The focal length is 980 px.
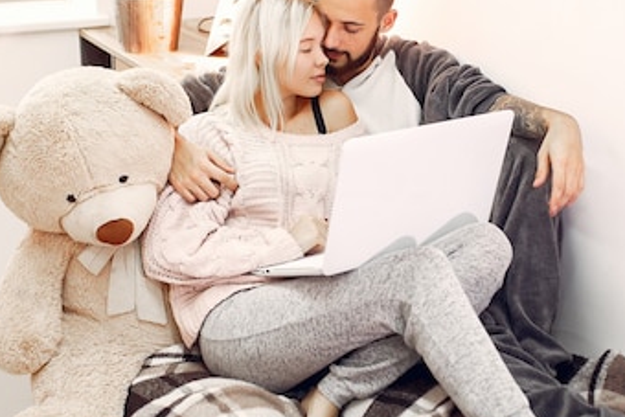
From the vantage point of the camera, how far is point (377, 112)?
206 cm

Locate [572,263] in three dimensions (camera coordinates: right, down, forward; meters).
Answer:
(0.52, 0.11, 1.93)

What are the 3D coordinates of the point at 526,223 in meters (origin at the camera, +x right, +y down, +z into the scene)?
(0.40, 0.03, 1.81)

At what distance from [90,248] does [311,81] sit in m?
0.51

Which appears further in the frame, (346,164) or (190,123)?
(190,123)

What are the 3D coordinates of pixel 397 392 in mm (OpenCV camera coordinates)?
(143, 308, 1628)

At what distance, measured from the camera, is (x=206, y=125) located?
1.89 metres

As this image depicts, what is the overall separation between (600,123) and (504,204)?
0.77 feet

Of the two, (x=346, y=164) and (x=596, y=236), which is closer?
(x=346, y=164)

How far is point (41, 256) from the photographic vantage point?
1.74m

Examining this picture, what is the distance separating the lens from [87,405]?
62.6 inches

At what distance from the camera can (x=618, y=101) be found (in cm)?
178

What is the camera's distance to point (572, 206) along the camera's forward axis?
75.3 inches

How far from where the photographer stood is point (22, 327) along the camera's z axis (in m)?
1.67

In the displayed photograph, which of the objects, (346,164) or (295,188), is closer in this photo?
(346,164)

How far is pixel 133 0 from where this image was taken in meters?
2.38

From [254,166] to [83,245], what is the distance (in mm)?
340

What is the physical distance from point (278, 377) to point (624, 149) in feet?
2.47

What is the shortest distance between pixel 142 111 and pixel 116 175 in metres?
0.13

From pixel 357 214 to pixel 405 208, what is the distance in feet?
0.36

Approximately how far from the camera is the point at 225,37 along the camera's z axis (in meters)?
2.35
